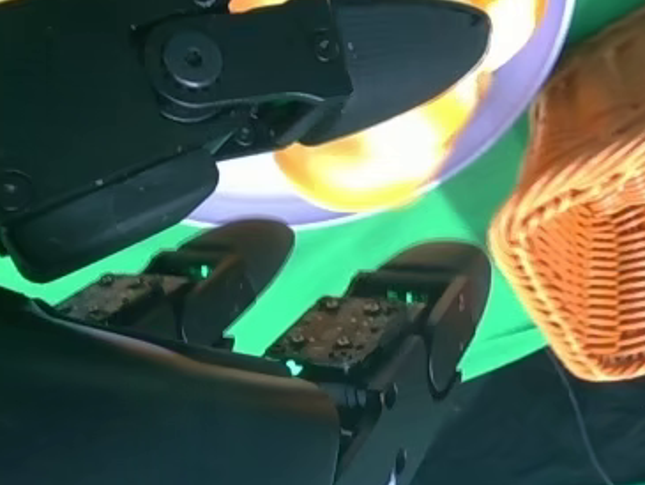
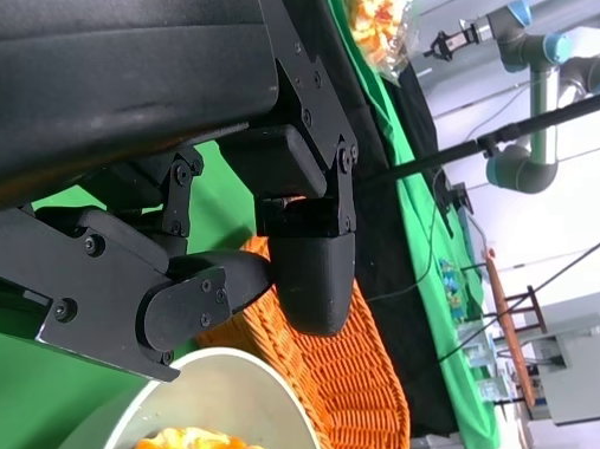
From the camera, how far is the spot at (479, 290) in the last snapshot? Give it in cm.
around 142.8cm
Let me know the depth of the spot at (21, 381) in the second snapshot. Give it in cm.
around 23.7cm
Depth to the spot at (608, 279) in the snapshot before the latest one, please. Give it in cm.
around 35.5cm
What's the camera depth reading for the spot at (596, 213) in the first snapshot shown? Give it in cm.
around 35.3cm
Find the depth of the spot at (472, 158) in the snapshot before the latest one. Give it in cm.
around 29.1cm
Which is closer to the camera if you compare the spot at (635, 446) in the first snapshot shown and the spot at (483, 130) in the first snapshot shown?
the spot at (483, 130) in the first snapshot shown
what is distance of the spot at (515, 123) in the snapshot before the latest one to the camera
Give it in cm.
around 30.6cm
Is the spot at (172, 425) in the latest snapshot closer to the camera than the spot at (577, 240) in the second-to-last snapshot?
yes
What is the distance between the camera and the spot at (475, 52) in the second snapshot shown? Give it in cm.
around 141.6cm
